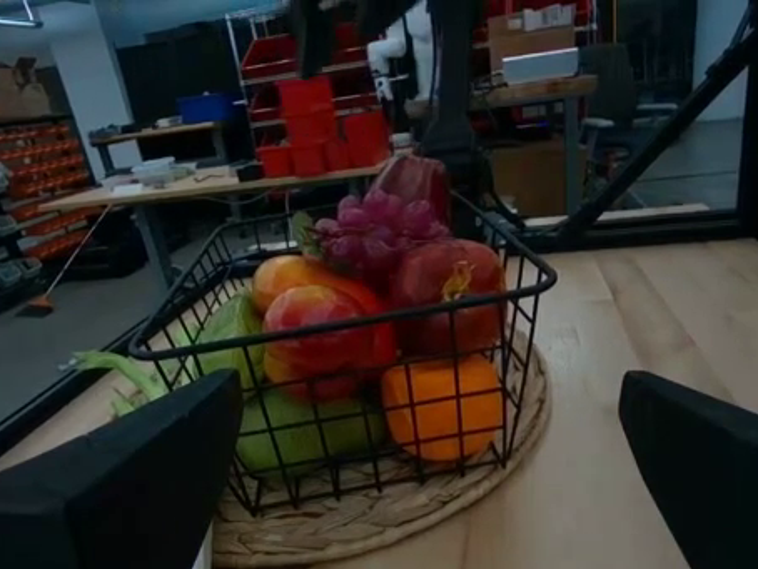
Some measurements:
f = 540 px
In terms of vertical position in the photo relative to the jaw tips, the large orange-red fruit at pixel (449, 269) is further up.
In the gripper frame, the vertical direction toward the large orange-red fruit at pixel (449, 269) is down.
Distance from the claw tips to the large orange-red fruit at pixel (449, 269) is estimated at 22 centimeters.
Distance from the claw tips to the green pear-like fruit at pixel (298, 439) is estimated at 23 centimeters.
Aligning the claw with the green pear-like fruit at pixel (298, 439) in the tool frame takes 7 centimeters left and 13 centimeters down.
